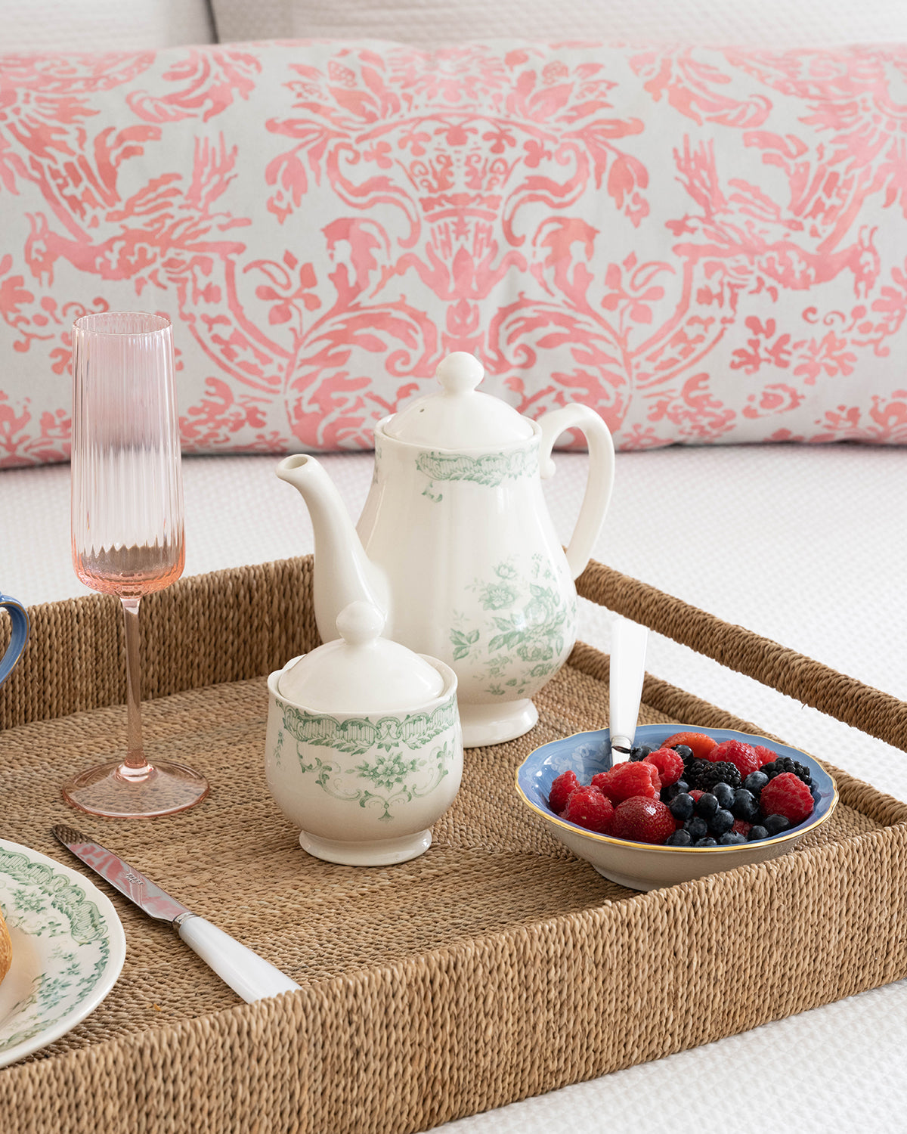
Please give distance of the white sugar bowl at (363, 744) from the white ceramic teapot at (464, 542).

~155 mm

How far would I have to move to get from the blue rimmed bowl at (645, 854) to the surface at (176, 770) in a straight line?

~280 mm

how far away is the blue rimmed bowl at (645, 854) from the camera in this shot

~925 mm

Please tell me the depth of the surface at (30, 771) as seen from the camera.

~1086 mm

What distance is the white sugar bowl at (363, 744) from the camera at?

~953 mm

How far does the camera sit from the white ceramic teapot?

~1068 mm

distance from camera to the butter knife?

~911 mm

Please give distance of the pink fluted champagne flute at (127, 526) from the surface at (770, 840).

~351 mm

